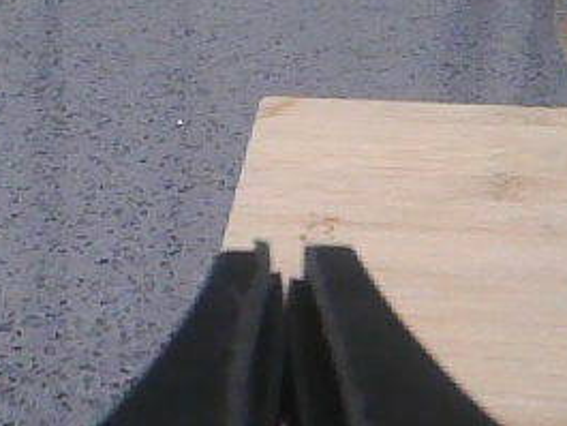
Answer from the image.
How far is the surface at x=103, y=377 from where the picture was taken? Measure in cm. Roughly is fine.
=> 26 centimetres.
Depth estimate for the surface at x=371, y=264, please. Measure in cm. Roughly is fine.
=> 28 centimetres.
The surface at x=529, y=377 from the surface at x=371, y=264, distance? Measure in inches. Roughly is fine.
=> 2 inches.
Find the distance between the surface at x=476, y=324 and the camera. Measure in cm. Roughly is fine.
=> 26 centimetres.
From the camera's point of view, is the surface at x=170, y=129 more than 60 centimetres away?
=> Nope.
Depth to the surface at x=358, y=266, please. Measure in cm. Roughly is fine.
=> 12 centimetres.
